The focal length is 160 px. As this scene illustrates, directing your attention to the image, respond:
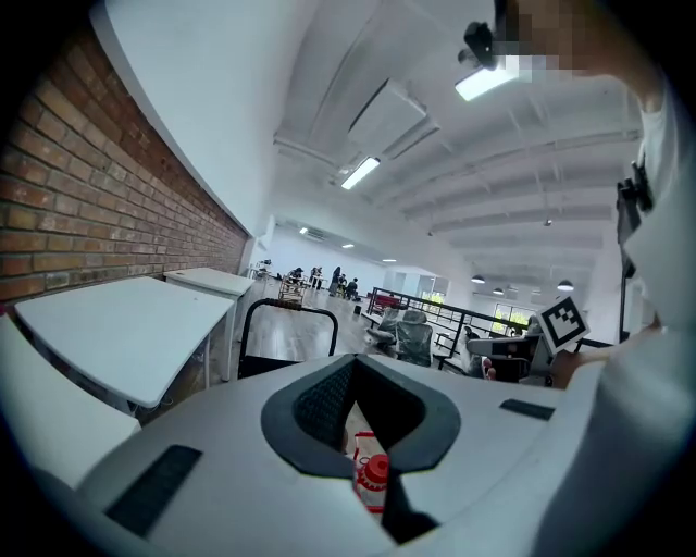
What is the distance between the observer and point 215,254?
5.593 ft

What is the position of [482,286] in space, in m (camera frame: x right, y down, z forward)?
(4.705, 0.395, 4.936)

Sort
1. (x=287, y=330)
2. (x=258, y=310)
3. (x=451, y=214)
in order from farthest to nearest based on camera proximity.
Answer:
1. (x=451, y=214)
2. (x=258, y=310)
3. (x=287, y=330)

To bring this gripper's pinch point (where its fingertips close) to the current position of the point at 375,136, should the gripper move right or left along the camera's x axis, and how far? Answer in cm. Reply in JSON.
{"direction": "right", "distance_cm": 28.8}

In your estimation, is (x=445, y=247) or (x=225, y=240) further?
(x=445, y=247)

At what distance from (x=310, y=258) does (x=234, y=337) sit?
393.1 centimetres

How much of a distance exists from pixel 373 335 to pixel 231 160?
288.8cm

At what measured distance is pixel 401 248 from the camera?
484.9 centimetres

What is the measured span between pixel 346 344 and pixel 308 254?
141.77 inches

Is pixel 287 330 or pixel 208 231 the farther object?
pixel 287 330

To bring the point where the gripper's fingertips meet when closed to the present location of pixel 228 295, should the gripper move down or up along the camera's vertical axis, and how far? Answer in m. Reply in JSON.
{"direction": "down", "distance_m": 0.082}

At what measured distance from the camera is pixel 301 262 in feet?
17.263

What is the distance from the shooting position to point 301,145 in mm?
2047

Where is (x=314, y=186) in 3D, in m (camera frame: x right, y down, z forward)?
(-0.896, -2.244, 3.781)

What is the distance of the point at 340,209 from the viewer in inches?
161.83

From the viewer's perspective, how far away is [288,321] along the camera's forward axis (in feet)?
9.334

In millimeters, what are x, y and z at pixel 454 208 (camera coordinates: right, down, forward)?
(2526, -1647, 3456)

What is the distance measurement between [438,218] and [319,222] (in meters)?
3.489

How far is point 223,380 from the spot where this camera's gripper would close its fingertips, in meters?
1.540

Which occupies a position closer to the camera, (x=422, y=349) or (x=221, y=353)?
(x=221, y=353)

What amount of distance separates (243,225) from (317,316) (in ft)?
8.068

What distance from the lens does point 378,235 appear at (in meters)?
4.590

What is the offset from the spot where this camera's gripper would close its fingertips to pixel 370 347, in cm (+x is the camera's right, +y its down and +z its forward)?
(32.8, 117.3, 253.6)

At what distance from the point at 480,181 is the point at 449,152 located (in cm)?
101.2

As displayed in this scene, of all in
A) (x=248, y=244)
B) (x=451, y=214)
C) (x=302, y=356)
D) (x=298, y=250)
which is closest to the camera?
(x=302, y=356)

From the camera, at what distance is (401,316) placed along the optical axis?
2117 mm

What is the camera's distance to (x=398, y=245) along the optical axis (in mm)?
4819
